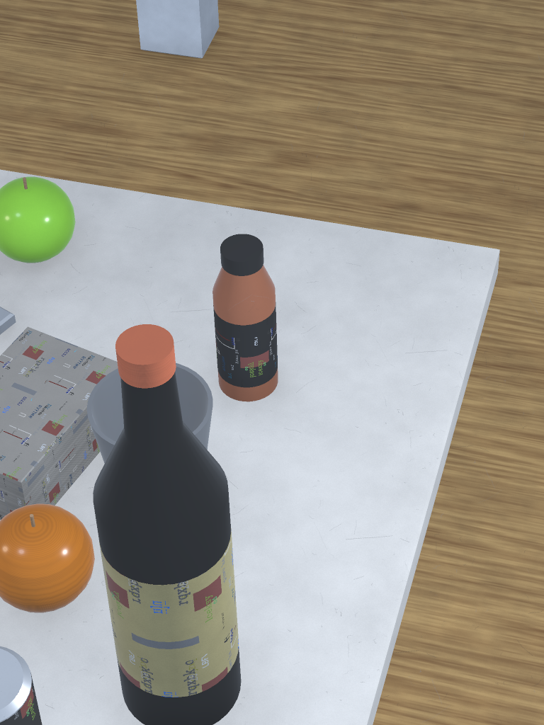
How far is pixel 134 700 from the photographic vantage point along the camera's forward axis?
1050 mm

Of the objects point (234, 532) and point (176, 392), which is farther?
point (234, 532)

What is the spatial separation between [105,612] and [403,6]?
2.053 metres

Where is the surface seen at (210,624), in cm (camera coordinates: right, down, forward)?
(-3.6, 15.3, 99.1)

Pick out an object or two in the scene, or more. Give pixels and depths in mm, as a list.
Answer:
- box [45, 418]: 1176 mm

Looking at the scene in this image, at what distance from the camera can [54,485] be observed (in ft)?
3.872

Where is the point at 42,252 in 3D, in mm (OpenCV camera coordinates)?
(-182, -87, 1345)

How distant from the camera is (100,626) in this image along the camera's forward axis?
1117mm

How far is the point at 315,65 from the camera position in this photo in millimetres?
2867

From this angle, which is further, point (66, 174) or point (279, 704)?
point (66, 174)

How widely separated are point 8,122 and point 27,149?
82mm

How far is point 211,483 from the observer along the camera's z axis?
3.064 ft

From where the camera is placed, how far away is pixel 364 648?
109.8cm

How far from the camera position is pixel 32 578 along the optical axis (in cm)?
108.2

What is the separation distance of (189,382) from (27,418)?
11.7 cm

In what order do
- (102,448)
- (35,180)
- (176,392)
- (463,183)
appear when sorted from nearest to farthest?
(176,392) < (102,448) < (35,180) < (463,183)

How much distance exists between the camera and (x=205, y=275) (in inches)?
53.50

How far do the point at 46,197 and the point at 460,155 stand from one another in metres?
1.440
